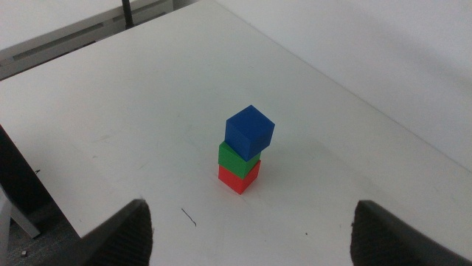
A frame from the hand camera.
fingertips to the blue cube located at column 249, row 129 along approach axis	33.0cm.
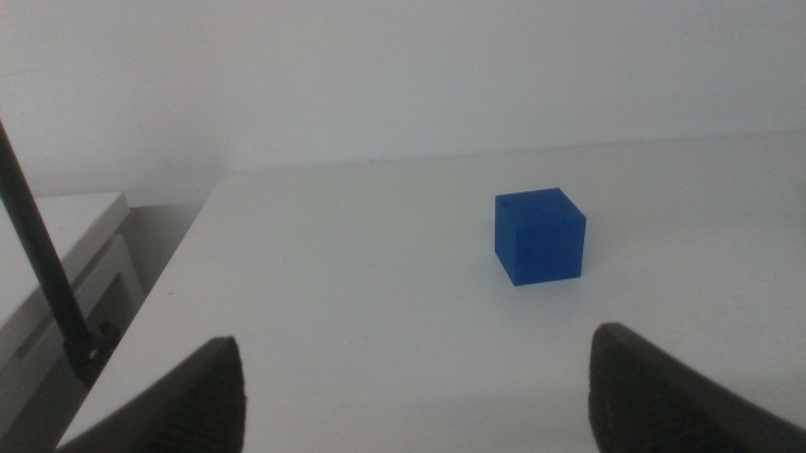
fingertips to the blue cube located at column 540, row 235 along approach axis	26.7cm.
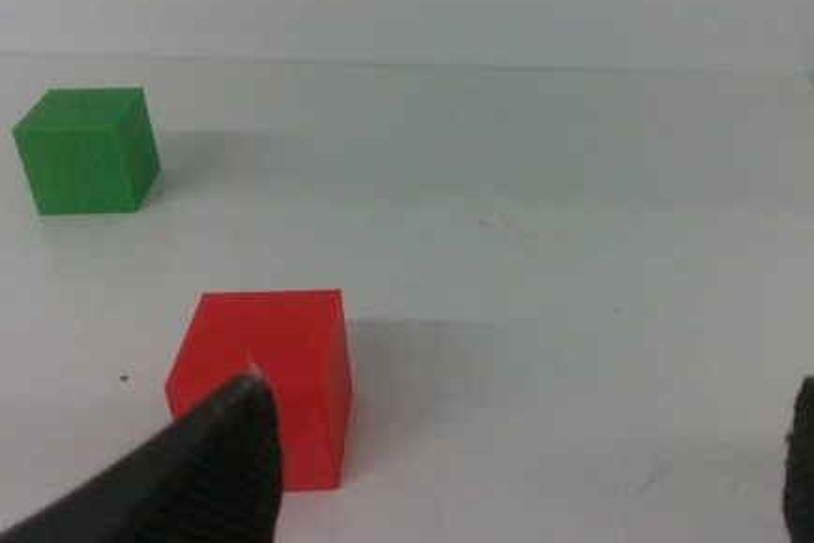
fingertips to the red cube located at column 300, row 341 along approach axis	15.2cm.
